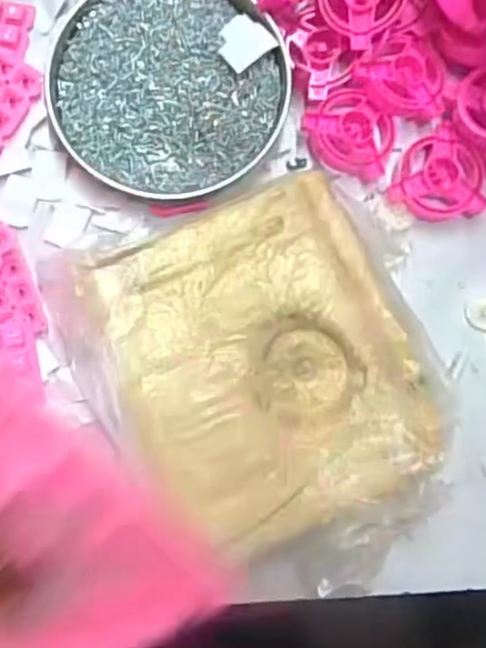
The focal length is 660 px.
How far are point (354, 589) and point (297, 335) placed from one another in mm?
134

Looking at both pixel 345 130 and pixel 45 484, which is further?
pixel 345 130

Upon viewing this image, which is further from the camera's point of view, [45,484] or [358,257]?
[358,257]

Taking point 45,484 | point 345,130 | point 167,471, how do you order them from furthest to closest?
point 345,130, point 167,471, point 45,484

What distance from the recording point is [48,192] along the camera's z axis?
38.6cm

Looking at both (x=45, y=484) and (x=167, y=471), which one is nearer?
(x=45, y=484)

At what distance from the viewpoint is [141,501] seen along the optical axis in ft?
0.808

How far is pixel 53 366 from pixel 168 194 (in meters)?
0.121

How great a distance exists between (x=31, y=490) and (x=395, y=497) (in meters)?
0.194

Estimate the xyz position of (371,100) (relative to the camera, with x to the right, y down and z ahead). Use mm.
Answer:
(73, -131, 391)

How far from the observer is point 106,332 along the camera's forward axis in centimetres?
35.4

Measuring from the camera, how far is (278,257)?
368 millimetres

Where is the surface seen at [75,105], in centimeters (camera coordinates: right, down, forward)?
(-9.9, -12.9, 37.8)

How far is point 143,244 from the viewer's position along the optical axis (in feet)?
1.197

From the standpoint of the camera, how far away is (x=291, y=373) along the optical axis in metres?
0.382

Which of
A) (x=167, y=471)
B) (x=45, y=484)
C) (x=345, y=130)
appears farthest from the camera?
(x=345, y=130)

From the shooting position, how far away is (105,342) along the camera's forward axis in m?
0.353

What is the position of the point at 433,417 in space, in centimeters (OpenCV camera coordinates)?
(9.7, 4.8, 35.9)

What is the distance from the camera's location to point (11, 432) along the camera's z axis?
0.720ft

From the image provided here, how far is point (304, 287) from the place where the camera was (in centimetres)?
36.9

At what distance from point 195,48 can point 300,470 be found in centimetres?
24.6

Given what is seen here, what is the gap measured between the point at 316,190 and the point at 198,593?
8.33 inches

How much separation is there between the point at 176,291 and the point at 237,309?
35mm
